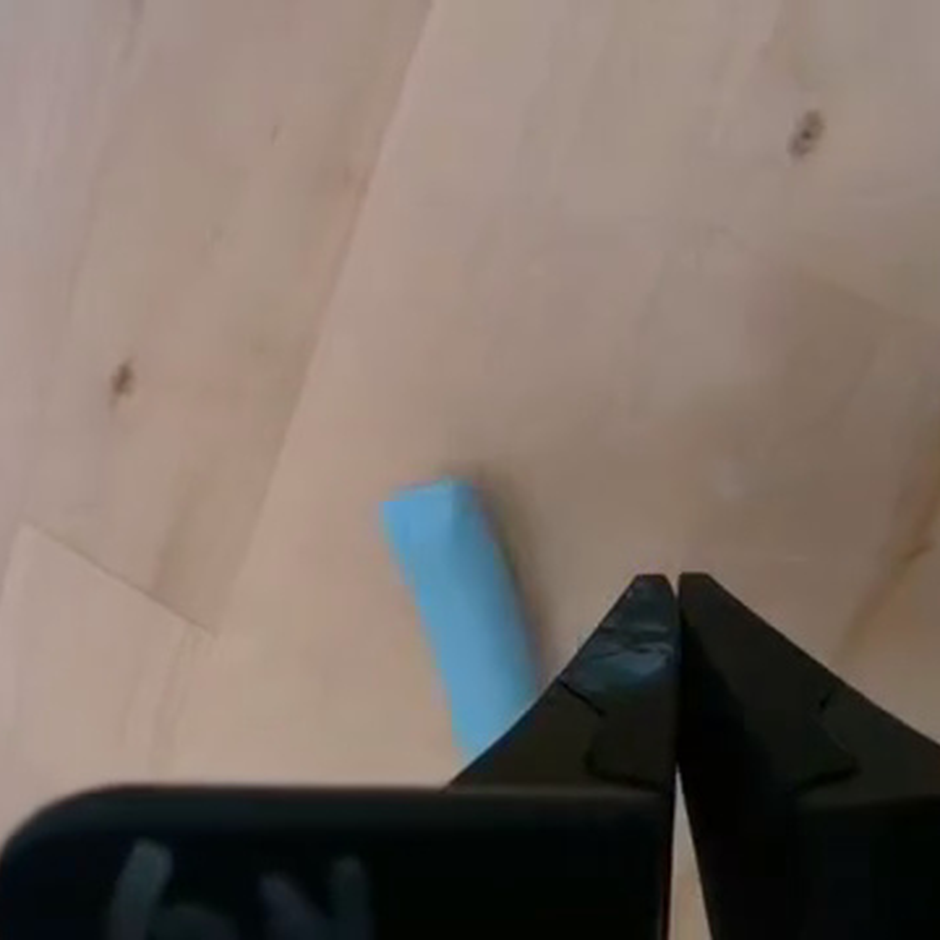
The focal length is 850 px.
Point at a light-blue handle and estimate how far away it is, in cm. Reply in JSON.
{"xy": [439, 536], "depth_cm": 13.0}
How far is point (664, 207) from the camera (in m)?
0.117
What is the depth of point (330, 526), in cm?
14.2
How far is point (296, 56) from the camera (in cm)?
12.8
